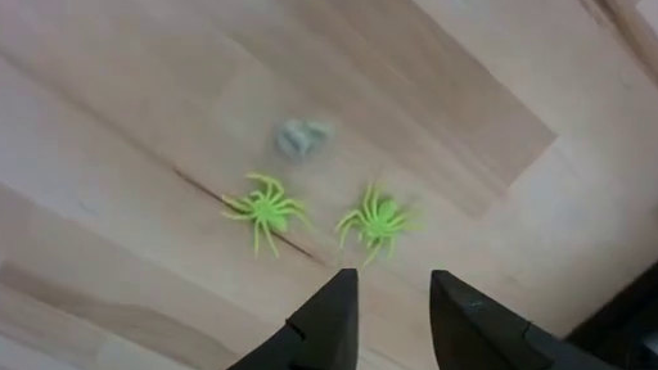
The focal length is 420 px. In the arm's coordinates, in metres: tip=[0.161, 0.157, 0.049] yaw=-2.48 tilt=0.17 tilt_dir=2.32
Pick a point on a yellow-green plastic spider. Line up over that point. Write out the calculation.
Yellow-green plastic spider: pixel (382, 219)
Spot straight below the gripper: (389, 196)
Offset right in the image ≈ -0.003 m
Offset up in the image ≈ -0.009 m
Image right, in the arm's axes = (cos(yaw), sin(yaw)) = (cos(-2.48), sin(-2.48)) = (-0.789, -0.614)
Image up, in the arm's axes = (-sin(yaw), cos(yaw)) = (0.614, -0.789)
Move = offset right · image right + offset up · image up = -0.003 · (-0.789, -0.614) + (-0.009) · (0.614, -0.789) = (-0.003, 0.009) m
Goal = tip + move = (0.161, 0.157) + (-0.003, 0.009) = (0.158, 0.166) m
Length of the move = √((-0.003)² + 0.009²) = 0.009 m
Lined up to begin with (within 0.02 m)? 0.009 < 0.02, so yes
